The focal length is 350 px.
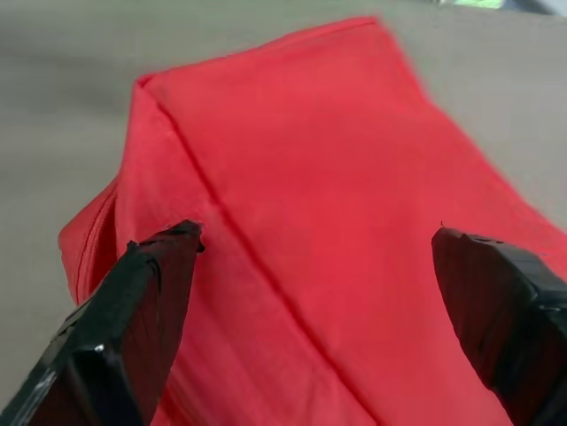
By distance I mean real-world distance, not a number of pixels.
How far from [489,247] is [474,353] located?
25 millimetres

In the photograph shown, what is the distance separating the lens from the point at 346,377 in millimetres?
102

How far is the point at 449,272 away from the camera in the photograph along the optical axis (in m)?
0.09

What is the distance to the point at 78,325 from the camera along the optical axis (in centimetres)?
6.0

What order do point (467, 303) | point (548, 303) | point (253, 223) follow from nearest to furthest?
point (548, 303) → point (467, 303) → point (253, 223)

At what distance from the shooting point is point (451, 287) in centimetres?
9.2

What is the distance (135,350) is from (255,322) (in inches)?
1.87

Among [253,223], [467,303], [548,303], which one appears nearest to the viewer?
[548,303]

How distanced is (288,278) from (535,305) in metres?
0.07

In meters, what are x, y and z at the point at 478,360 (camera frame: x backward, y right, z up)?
(-0.078, 0.045, -0.033)

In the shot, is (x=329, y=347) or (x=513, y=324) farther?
(x=329, y=347)

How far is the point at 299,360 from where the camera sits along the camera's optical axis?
0.337 ft

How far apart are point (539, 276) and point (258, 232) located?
3.01 inches

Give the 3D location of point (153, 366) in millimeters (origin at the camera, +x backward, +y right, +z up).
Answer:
(-69, -25, -30)

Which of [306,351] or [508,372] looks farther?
[306,351]

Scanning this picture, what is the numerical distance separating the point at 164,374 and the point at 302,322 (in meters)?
0.05

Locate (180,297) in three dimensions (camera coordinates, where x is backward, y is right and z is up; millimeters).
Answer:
(-87, -25, -21)

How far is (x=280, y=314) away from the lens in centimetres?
10.7

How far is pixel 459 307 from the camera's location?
8.7cm

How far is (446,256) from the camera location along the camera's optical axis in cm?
9.6

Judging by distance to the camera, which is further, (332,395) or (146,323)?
(332,395)

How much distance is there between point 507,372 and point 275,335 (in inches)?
2.32

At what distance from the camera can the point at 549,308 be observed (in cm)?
6.0
